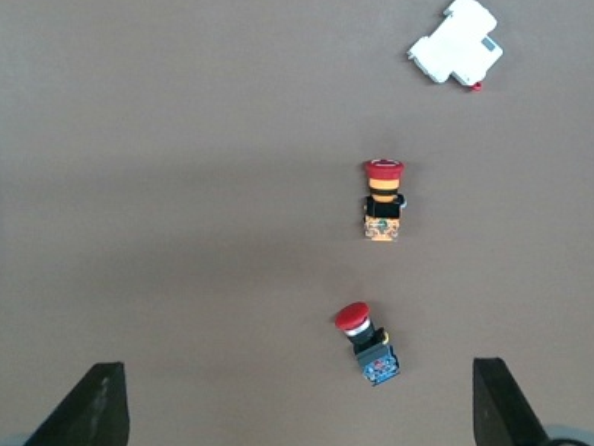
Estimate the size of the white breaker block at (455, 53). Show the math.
Real size ~ 7.8 cm
Edge pixels: (432, 79), (491, 15)
Size in the image = sqrt((491 - 432)**2 + (79 - 15)**2) = 87 px
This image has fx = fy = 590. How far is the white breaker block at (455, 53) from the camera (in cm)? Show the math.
Depth = focal length * real size / size in the image = 590 * 7.8 / 87 = 52.9 cm
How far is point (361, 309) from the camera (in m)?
0.596
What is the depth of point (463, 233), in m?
0.598
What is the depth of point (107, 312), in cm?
61.9
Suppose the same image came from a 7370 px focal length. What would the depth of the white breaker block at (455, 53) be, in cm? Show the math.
Depth = focal length * real size / size in the image = 7370 * 7.8 / 87 = 660.8 cm
